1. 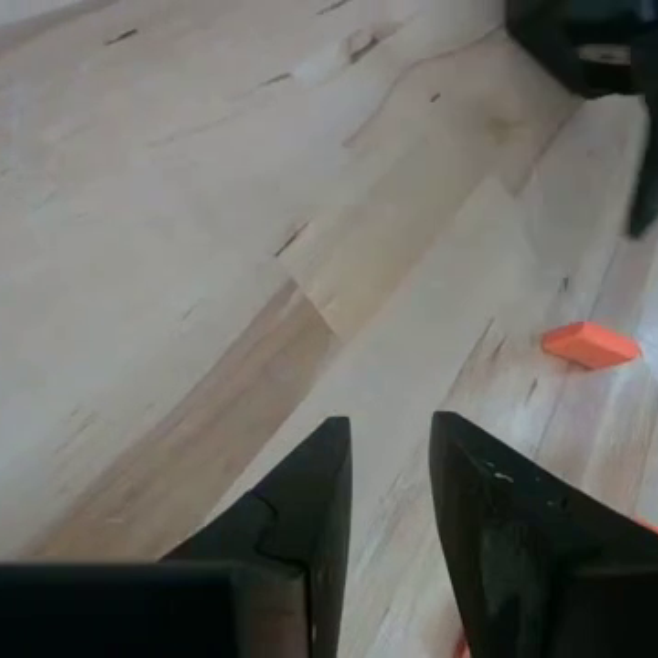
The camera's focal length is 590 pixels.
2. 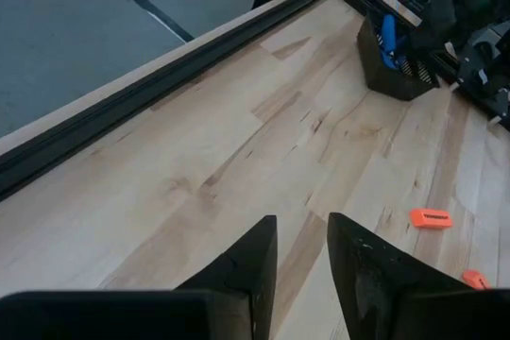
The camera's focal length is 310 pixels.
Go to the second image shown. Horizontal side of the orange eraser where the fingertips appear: left
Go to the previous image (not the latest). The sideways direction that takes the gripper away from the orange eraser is left.
